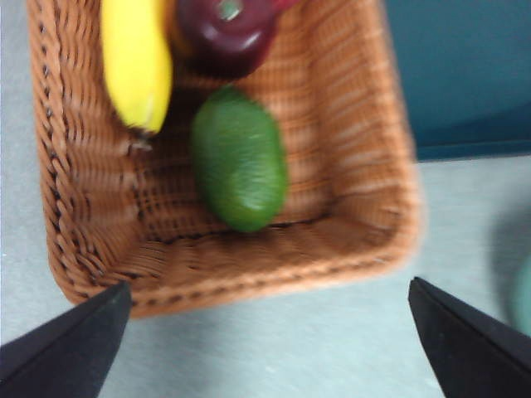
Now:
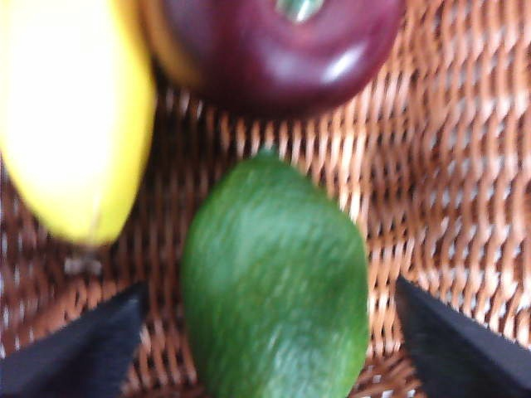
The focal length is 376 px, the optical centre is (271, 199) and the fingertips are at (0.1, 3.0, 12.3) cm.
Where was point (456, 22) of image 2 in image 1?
[324, 29]
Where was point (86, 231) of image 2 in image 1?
[145, 121]
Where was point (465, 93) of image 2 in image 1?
[334, 63]
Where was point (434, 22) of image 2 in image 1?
[315, 31]
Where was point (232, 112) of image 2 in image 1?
[207, 73]
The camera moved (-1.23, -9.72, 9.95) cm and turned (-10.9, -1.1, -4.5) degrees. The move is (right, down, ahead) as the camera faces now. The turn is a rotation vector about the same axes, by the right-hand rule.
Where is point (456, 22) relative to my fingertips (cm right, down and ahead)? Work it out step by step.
In image 1: (324, 29)
Lens distortion: small
Corrected for the turn = (324, 29) rotated by (10.9, 1.1, 4.5) degrees = (356, -61)
Shift in x = 356 − 456 = -100 px
Pixels from centre = 356 − 271 = 85 px
Depth = (focal length × move right − pixels from centre × move ahead) / shift = (376 × (-1.23) − 85 × 9.95) / (-100) = (-462.48 − 845.75) / (-100) = -1308.23 / (-100) = 13.1 cm
Right of the camera = (x − centre x) × depth / focal length = (456 − 271) × 13.1 / 376 = 6.4 cm
Down from the camera = (y − centre y) × depth / focal length = (22 − 199) × 13.1 / 376 = -6.2 cm
Offset = (right, down, depth) − fingertips = (6.4, -6.2, 13.1) − (0.1, 3.0, 12.3) = (6.3, -9.2, 0.8) cm
Would the fingertips close on that exact spot? no
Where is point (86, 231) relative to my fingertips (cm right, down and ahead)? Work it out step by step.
In image 1: (145, 121)
Lens distortion: small
Corrected for the turn = (145, 121) rotated by (10.9, 1.1, 4.5) degrees = (155, 33)
Shift in y = 33 − 231 = -198 px
Pixels from centre = 33 − 199 = -166 px
Depth = (focal length × move down − pixels from centre × move ahead) / shift = (376 × (-9.72) − (-166) × 9.95) / (-198) = (-3654.72 − (-1651.7)) / (-198) = -2003.02 / (-198) = 10.1 cm
Right of the camera = (x − centre x) × depth / focal length = (86 − 271) × 10.1 / 376 = -5.0 cm
Down from the camera = (y − centre y) × depth / focal length = (231 − 199) × 10.1 / 376 = 0.9 cm
Offset = (right, down, depth) − fingertips = (-5.0, 0.9, 10.1) − (0.1, 3.0, 12.3) = (-5.1, -2.1, -2.2) cm
Would the fingertips close on that exact spot? no
